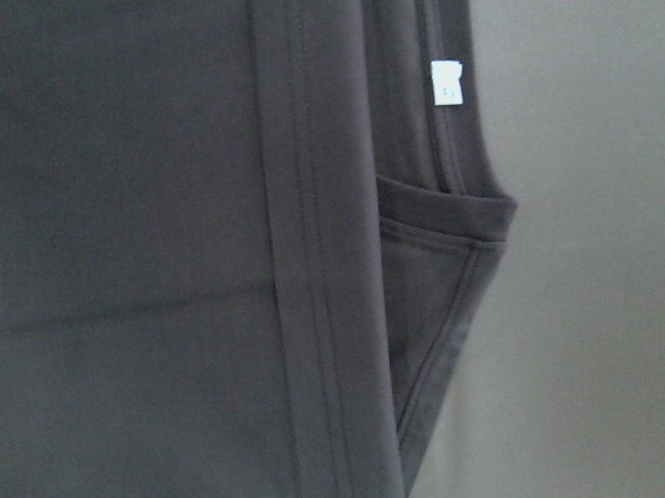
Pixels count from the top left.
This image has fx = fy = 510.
**Question:** Can you see the shirt?
**Answer:** Yep.

**Question:** Give me the range from the camera to pixel x=10, y=433. Answer in a sentence.
**Answer:** It's roughly 0.212 metres from the lens.

**Question:** Could you estimate how far pixel x=74, y=260 is from the camera? Tell me briefly.
**Answer:** About 0.213 metres.

